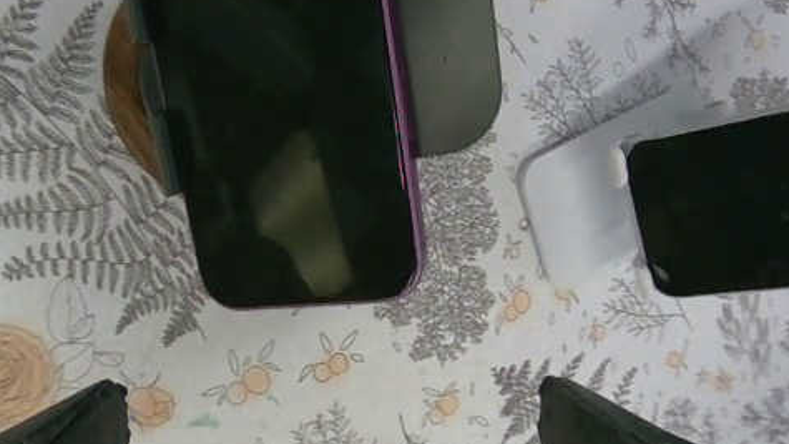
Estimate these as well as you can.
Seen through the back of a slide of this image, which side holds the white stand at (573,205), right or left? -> left
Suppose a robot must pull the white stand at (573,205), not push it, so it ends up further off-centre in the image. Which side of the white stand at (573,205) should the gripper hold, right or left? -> right
